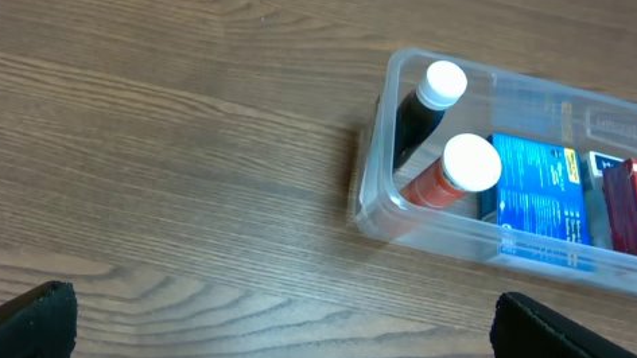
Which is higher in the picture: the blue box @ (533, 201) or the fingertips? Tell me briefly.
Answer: The blue box @ (533, 201) is higher in the picture.
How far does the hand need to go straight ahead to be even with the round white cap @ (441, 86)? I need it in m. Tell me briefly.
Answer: Looks like 0.217 metres.
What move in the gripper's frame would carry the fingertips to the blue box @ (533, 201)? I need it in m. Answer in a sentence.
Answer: The TCP reaches the blue box @ (533, 201) after a tool-frame translation of 0.212 metres right, 0.126 metres down and 0.241 metres forward.
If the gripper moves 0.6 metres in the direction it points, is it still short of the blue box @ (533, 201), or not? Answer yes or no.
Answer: no
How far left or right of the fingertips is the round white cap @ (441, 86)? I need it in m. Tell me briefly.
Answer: For the round white cap @ (441, 86): 0.108 metres right.
